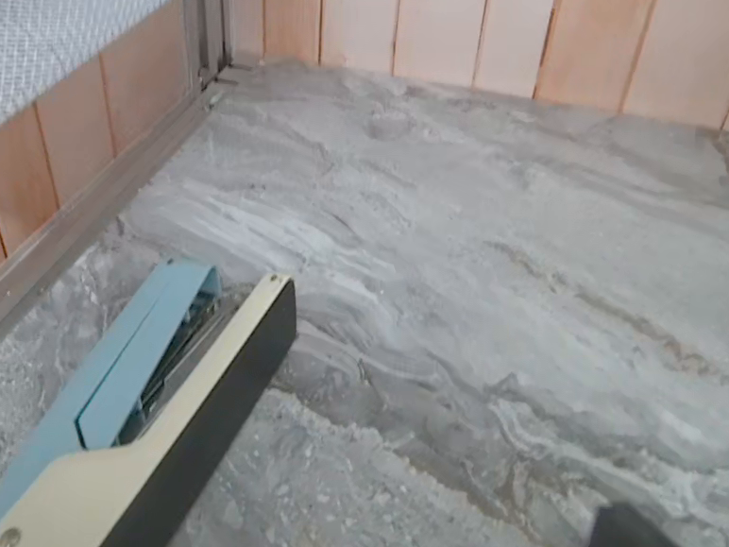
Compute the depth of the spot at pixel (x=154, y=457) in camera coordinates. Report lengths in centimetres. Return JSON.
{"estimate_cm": 21.6}
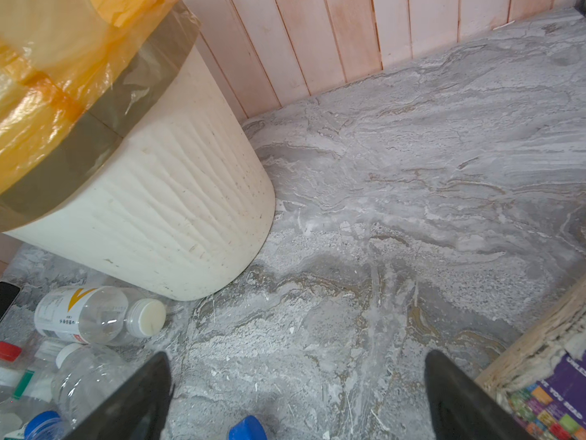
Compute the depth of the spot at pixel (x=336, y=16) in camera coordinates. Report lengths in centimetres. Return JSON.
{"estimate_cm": 42.8}
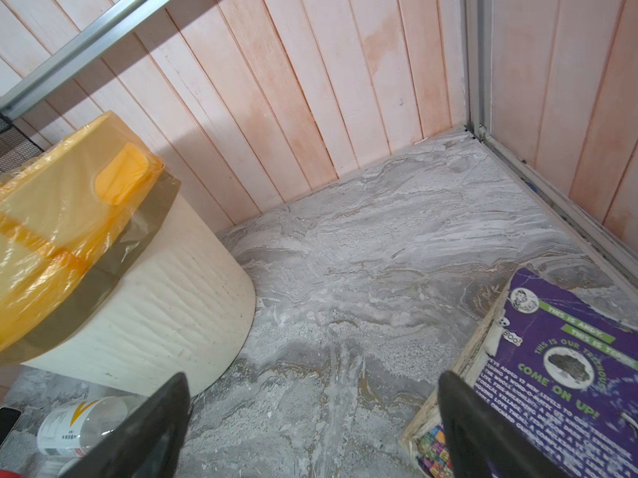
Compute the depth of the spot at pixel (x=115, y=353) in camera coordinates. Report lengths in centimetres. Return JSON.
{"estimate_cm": 27.6}
